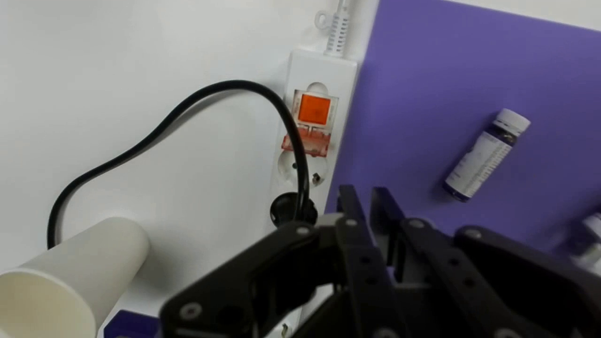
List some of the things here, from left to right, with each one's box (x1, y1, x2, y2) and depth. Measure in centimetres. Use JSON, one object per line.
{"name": "white cup", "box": [0, 217, 149, 338], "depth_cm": 24.5}
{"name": "white power strip", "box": [268, 50, 358, 338], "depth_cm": 24.8}
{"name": "purple mat", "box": [332, 0, 601, 249], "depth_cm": 27.0}
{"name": "small vial", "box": [443, 108, 531, 202], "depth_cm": 26.3}

